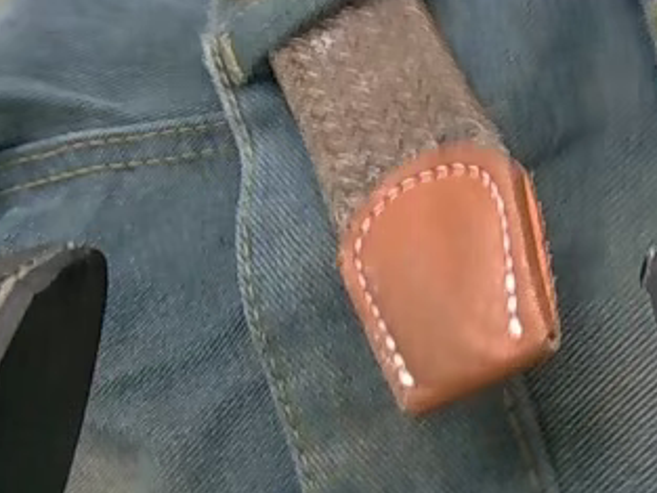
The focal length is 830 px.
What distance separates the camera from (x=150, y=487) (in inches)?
6.17

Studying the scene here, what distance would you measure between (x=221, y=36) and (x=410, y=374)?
0.08 m

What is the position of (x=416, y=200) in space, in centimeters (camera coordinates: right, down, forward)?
(1.3, -0.7, 12.6)

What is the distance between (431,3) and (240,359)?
0.08m

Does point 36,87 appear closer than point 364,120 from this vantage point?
No

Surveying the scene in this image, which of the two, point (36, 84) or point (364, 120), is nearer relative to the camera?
point (364, 120)

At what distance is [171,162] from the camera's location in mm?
176

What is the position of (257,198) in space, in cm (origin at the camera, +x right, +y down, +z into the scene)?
(-1.3, -0.9, 15.6)

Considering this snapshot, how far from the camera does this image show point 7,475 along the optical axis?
0.07m

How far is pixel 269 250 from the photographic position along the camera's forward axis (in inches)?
5.95

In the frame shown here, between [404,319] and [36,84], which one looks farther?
[36,84]

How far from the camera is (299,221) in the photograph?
0.15 metres

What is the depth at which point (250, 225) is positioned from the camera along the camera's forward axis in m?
0.15

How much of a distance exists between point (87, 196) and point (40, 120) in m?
0.02

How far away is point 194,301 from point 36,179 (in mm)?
57

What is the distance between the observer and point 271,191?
155 mm

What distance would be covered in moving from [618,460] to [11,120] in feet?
0.49

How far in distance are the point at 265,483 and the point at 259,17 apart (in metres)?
0.09

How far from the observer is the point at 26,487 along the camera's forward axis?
7.4 centimetres

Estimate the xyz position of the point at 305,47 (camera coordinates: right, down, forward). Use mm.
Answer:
(-4, -37, 154)

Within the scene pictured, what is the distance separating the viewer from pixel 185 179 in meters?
0.17
